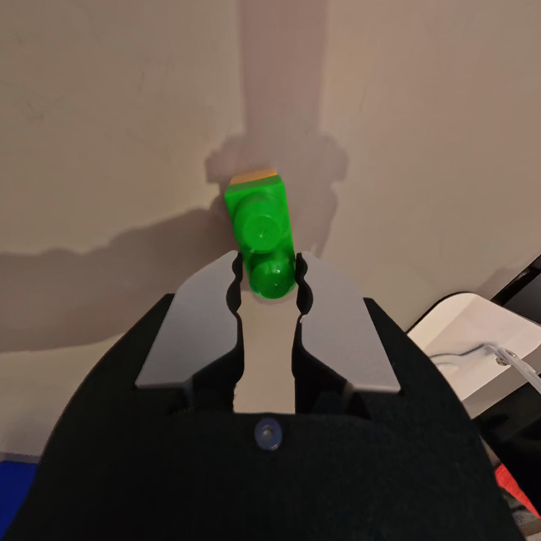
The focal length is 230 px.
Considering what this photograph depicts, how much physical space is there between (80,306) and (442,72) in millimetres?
337

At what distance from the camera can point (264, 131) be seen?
161mm

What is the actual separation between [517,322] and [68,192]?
1.471 feet

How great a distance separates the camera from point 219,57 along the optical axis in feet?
0.460

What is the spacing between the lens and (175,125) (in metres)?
0.156

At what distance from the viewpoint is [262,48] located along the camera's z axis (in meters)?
0.140

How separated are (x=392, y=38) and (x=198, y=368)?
206 millimetres

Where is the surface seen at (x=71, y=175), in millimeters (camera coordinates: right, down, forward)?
(-141, -67, 166)

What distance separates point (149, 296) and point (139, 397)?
0.589 ft

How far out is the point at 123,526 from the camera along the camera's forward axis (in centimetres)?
3.7

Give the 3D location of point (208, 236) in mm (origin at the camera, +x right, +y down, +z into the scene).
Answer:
(-52, -28, 194)

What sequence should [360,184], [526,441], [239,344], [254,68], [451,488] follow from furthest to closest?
1. [526,441]
2. [360,184]
3. [254,68]
4. [239,344]
5. [451,488]

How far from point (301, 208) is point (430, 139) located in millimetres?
102

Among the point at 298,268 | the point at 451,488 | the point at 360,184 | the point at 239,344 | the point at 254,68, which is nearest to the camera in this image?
the point at 451,488

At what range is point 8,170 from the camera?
0.529 ft

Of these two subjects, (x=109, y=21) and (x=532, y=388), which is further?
(x=532, y=388)

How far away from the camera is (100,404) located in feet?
0.187

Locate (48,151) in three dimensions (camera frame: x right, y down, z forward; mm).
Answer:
(-150, -80, 158)

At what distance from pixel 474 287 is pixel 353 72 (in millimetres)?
229

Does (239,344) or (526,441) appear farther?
(526,441)

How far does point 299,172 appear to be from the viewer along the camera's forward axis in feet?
0.572

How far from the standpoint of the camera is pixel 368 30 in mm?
139

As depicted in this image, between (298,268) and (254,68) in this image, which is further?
(254,68)
